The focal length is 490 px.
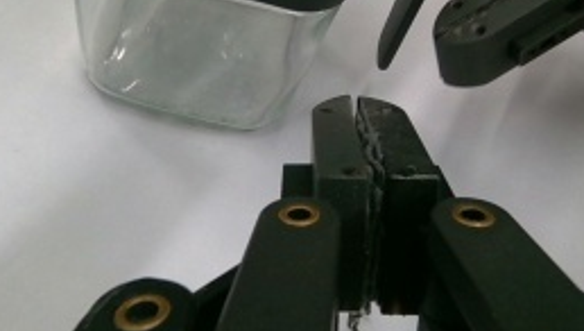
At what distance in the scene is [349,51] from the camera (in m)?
0.21

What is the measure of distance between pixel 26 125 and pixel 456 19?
0.448 ft

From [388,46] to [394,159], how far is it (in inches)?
4.27

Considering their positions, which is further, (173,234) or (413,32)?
(413,32)

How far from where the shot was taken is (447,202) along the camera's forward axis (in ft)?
0.25

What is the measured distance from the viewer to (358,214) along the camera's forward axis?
0.266 ft

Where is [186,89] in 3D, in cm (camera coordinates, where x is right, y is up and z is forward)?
(-3.4, 2.5, 16.1)

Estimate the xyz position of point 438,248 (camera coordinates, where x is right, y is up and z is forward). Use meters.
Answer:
(0.021, -0.012, 0.071)

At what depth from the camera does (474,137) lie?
0.21 metres

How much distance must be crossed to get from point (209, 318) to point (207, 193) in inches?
3.93

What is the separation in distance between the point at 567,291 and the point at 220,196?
0.12 meters

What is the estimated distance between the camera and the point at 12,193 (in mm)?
148

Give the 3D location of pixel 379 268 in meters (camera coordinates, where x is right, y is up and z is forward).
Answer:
(0.015, -0.017, 0.083)

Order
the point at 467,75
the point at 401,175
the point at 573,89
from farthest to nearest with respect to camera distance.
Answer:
the point at 573,89 → the point at 467,75 → the point at 401,175

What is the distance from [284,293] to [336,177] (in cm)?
2.6

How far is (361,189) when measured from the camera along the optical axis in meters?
0.08

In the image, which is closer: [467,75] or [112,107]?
[467,75]

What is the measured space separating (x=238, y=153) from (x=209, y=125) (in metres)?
0.01

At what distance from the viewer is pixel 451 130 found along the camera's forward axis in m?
0.21

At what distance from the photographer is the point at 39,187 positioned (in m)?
0.15

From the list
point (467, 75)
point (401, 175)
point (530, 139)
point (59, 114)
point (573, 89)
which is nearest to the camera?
point (401, 175)

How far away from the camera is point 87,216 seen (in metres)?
0.15
